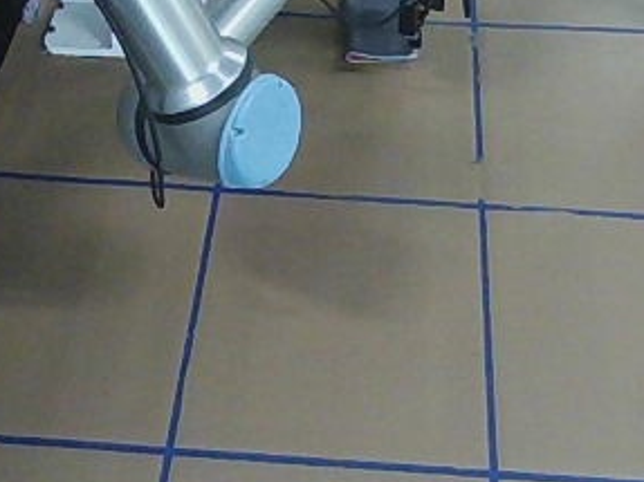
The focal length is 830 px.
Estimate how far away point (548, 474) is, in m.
1.008
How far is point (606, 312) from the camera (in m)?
1.136
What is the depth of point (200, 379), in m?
1.081
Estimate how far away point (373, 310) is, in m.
1.139
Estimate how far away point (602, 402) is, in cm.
106.0
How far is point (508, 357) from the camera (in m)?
1.096
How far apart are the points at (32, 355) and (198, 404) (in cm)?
23.5
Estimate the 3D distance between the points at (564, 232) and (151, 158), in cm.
63.4
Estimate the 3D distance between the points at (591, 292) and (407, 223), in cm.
27.6
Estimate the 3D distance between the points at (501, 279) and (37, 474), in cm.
65.9
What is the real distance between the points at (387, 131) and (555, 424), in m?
0.526
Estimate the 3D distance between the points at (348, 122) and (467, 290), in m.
0.354
